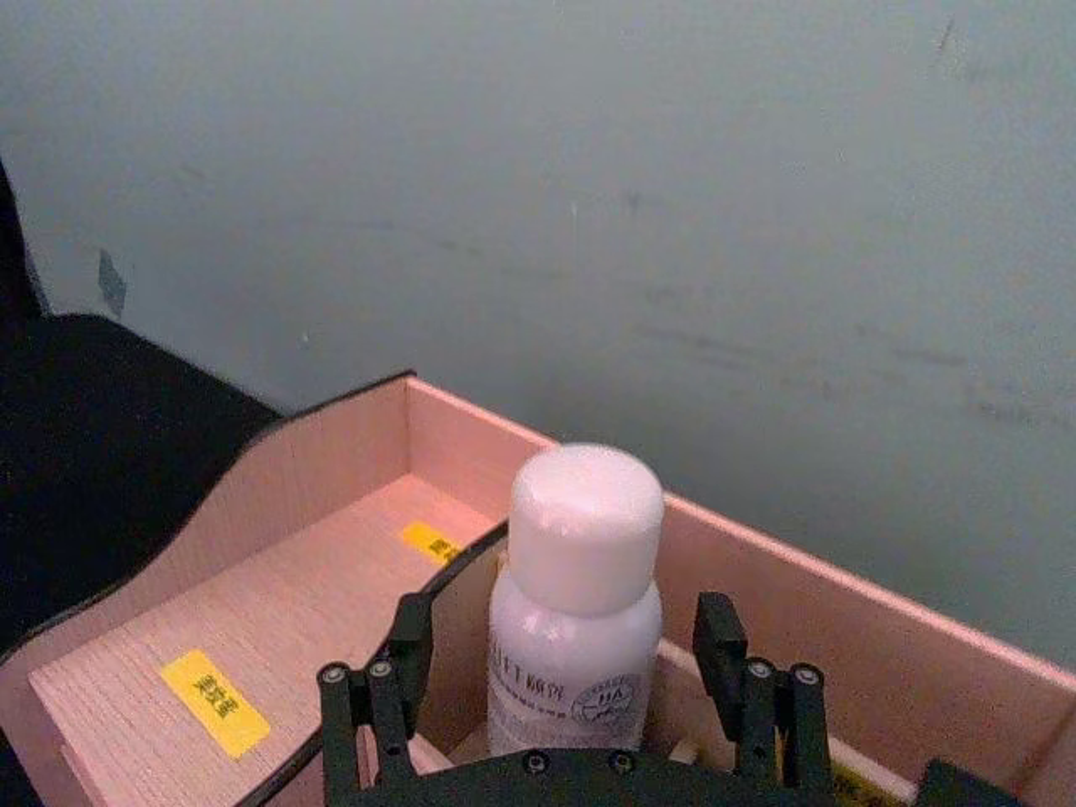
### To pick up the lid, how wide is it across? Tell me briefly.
Just about 1.3 in.

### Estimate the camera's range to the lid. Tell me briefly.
The camera is 5.6 in from the lid.

